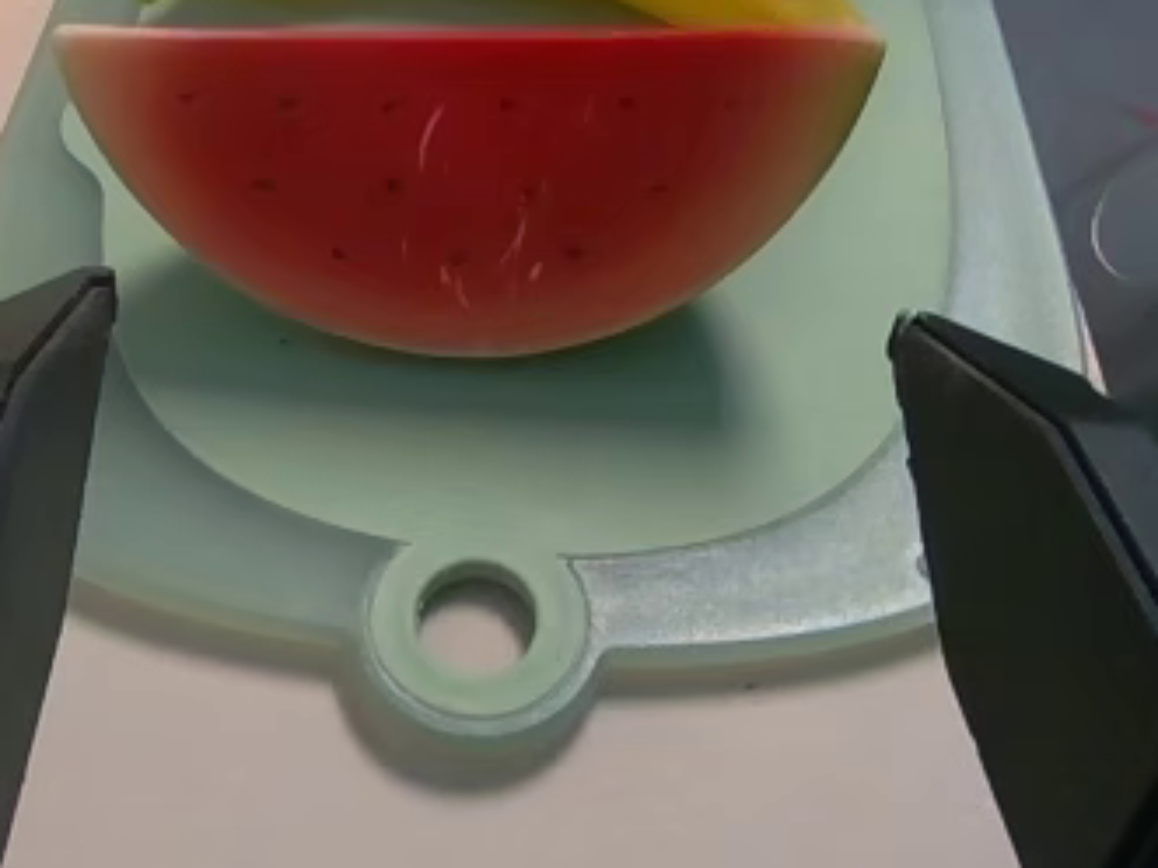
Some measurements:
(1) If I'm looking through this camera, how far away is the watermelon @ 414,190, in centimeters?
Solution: Approx. 22.3 cm
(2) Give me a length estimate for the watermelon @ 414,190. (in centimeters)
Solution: Approx. 10.9 cm
